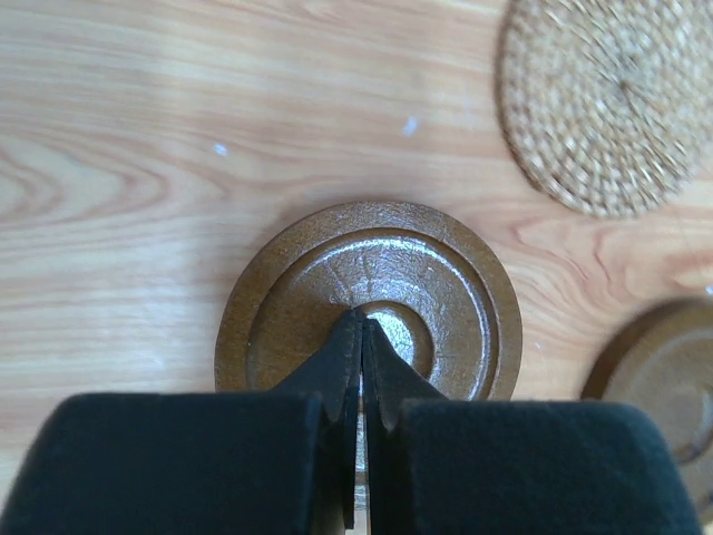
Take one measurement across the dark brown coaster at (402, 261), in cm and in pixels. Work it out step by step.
Real size ≈ 10.0 cm
Opposite edges: (232, 293), (516, 303)
Size in pixels = √((516 - 232)² + (303 - 293)²) = 284 px
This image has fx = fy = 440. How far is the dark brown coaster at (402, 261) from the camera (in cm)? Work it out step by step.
Depth = focal length × real size / size in pixels = 440 × 10.0 / 284 = 15.5 cm
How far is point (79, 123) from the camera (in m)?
0.125
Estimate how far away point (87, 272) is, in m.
0.131
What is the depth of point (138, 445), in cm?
3.1
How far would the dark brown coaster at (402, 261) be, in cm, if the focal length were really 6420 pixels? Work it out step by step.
Depth = focal length × real size / size in pixels = 6420 × 10.0 / 284 = 226.1 cm
